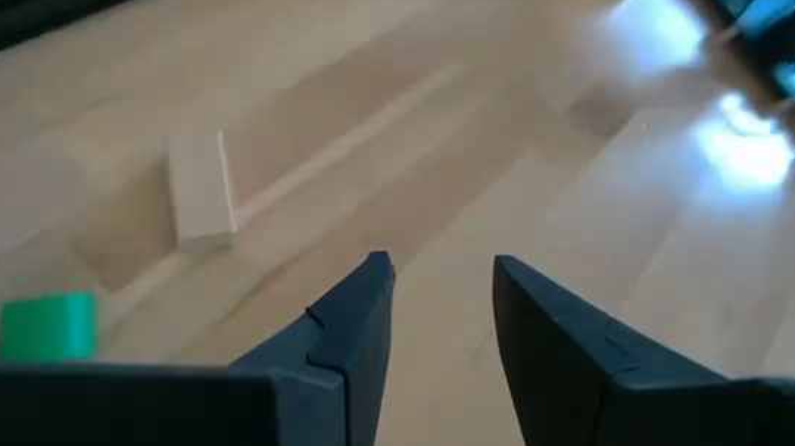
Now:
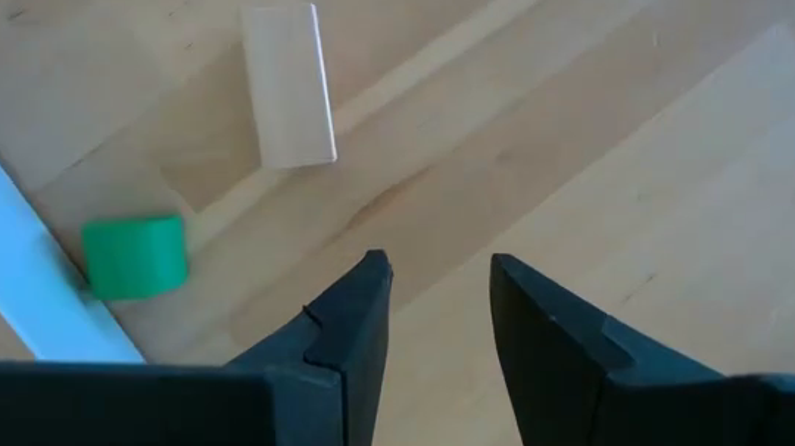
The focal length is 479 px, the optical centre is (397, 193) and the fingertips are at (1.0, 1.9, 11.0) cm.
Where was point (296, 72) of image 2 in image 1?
[208, 172]
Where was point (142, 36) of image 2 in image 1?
[83, 158]
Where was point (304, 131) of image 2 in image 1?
[212, 211]
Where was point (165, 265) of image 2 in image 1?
[79, 335]
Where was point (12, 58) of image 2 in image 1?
out of view
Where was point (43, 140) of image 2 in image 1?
out of view
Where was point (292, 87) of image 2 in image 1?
[204, 181]
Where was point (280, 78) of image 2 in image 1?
[196, 176]
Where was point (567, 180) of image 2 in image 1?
[412, 255]
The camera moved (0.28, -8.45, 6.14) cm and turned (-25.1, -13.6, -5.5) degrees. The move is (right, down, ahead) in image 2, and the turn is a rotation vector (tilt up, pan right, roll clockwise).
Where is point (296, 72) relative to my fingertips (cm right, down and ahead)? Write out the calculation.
Same point in image 1: (208, 172)
Lens distortion: small
Without the rotation = (208, 172) rotated by (25.1, 13.6, 5.5) degrees = (330, -64)
Parallax in y = -64 - 72 = -136 px
Pixels from centre = -64 - 193 = -257 px
Depth = (focal length * move down - pixels from centre * move ahead) / parallax = (479 * (-8.45) - (-257) * 6.14) / (-136) = (-4047.55 - (-1577.98)) / (-136) = -2469.57 / (-136) = 18.2 cm
Right of the camera = (x - centre x) * depth / focal length = (296 - 397) * 18.2 / 479 = -3.8 cm
Down from the camera = (y - centre y) * depth / focal length = (72 - 193) * 18.2 / 479 = -4.6 cm
Offset = (right, down, depth) - fingertips = (-3.8, -4.6, 18.2) - (1.0, 1.9, 11.0) = (-4.8, -6.5, 7.2) cm
Between the fingers? no
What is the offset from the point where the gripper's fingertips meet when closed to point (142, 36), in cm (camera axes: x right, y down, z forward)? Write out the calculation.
Same point in image 1: (83, 158)
Lens distortion: small
Without the rotation = (83, 158) rotated by (25.1, 13.6, 5.5) degrees = (210, -84)
Parallax in y = -84 - 36 = -120 px
Pixels from centre = -84 - 193 = -277 px
Depth = (focal length * move down - pixels from centre * move ahead) / parallax = (479 * (-8.45) - (-277) * 6.14) / (-120) = (-4047.55 - (-1700.78)) / (-120) = -2346.77 / (-120) = 19.6 cm
Right of the camera: about -10.6 cm
Down from the camera: about -6.5 cm
Offset = (right, down, depth) - fingertips = (-10.6, -6.5, 19.6) - (1.0, 1.9, 11.0) = (-11.6, -8.4, 8.6) cm
Between the fingers? no
